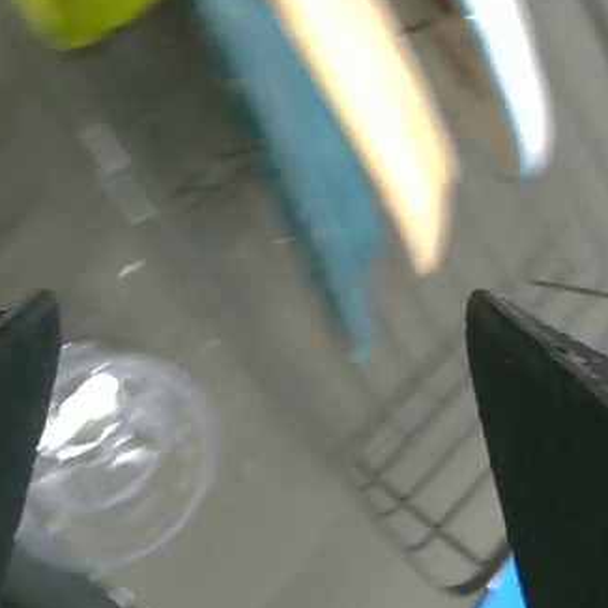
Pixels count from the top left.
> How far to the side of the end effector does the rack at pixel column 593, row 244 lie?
right 23.2 centimeters
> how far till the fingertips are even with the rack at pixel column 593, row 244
23.8 centimeters
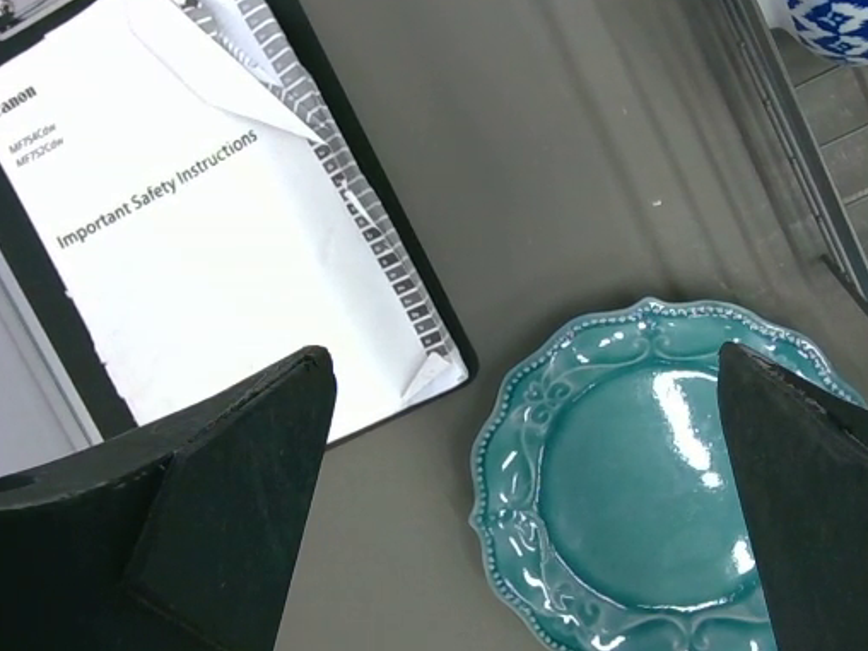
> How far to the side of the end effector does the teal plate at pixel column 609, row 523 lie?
right 4.7 centimeters
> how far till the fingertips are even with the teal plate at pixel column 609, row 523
4.6 centimeters
